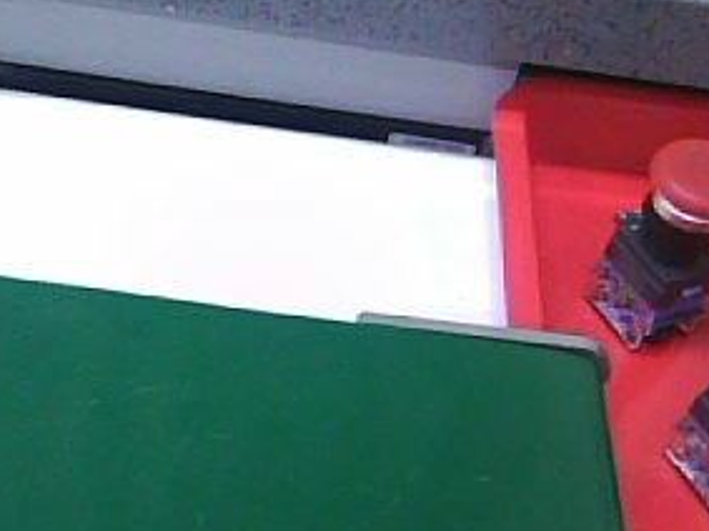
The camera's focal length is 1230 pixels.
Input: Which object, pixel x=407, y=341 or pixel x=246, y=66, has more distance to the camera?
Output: pixel x=246, y=66
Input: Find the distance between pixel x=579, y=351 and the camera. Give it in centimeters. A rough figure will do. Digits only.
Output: 39
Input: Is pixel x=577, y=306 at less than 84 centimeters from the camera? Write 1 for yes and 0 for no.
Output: 1
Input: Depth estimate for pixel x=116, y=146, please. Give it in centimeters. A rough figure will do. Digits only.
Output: 52
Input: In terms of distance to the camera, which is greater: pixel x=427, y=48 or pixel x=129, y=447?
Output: pixel x=427, y=48
